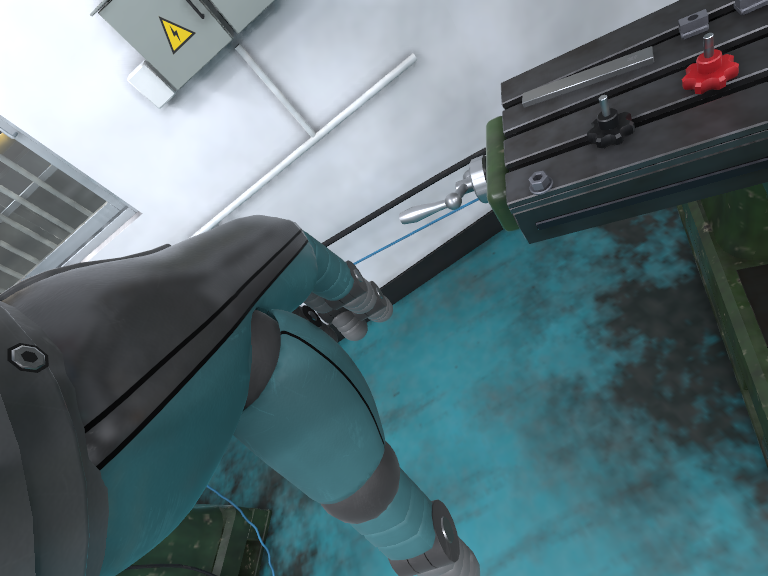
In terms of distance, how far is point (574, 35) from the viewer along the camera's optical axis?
143.9 centimetres

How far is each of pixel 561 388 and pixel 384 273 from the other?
2.825 ft

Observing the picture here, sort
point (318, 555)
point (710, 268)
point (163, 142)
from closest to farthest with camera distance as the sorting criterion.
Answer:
point (710, 268) < point (163, 142) < point (318, 555)

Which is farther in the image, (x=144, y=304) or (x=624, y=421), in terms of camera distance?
(x=624, y=421)

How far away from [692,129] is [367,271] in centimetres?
150.4

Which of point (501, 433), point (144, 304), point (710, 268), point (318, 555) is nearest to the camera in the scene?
point (144, 304)

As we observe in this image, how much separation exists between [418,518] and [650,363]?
145.3 centimetres

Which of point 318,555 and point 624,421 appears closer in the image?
point 624,421

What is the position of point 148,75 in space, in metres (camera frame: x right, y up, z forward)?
(-0.629, 0.567, 1.145)

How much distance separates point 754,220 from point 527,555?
1072 millimetres

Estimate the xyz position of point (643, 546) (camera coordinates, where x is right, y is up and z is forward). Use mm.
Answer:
(665, -662, 1099)

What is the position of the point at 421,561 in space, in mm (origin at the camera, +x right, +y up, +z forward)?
(10, -76, 120)

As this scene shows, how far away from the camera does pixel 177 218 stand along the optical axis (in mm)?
1481

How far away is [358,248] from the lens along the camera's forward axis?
177.9cm

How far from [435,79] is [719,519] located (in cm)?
145.6

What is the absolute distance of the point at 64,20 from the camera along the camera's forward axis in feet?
3.49

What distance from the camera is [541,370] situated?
4.869ft

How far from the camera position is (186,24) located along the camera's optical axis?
1.05 meters

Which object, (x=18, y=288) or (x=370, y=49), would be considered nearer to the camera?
(x=18, y=288)

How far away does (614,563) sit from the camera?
1.11 m

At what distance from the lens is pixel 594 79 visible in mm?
524

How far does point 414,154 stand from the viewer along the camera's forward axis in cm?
156.6

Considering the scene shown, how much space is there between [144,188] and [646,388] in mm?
1680
